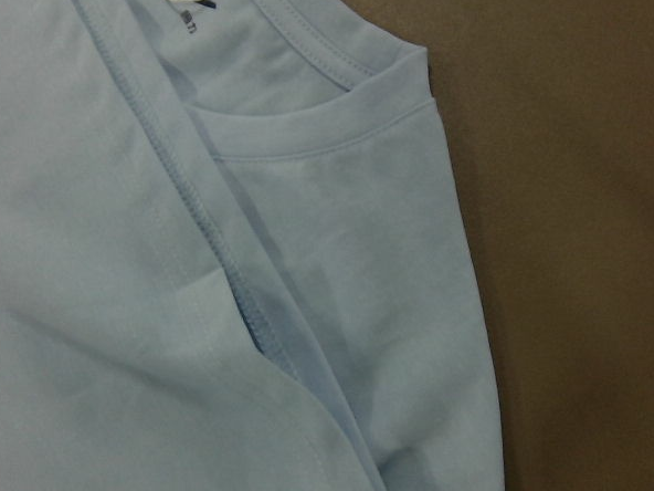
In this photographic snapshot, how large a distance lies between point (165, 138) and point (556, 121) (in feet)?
0.474

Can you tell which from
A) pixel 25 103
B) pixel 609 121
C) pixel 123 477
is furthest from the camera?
pixel 25 103

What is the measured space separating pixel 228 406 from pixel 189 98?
119 millimetres

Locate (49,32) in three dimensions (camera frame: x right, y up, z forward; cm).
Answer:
(-12.0, 9.2, 22.4)

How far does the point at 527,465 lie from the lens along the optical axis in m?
0.159

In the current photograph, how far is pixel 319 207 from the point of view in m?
0.185

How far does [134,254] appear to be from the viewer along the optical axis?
0.199 meters

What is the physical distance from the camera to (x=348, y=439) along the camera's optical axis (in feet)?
0.567

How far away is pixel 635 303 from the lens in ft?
0.517

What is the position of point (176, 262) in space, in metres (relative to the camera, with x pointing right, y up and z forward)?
(-0.057, -0.007, 0.195)

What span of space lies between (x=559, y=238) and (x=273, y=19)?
0.438 feet

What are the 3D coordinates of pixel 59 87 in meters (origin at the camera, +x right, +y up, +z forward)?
(-0.113, 0.067, 0.219)

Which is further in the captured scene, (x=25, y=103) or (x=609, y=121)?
(x=25, y=103)

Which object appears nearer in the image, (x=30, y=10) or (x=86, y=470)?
(x=86, y=470)

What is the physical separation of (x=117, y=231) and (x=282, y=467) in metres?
0.109

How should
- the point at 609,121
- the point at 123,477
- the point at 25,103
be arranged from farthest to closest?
the point at 25,103, the point at 123,477, the point at 609,121

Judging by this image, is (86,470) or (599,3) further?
(86,470)

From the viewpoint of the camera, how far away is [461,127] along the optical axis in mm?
178

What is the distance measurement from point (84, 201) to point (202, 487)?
4.70 inches

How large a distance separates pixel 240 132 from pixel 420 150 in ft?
0.227

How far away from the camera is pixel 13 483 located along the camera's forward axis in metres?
0.201

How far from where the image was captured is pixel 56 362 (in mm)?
202

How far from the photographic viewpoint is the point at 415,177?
0.584 ft
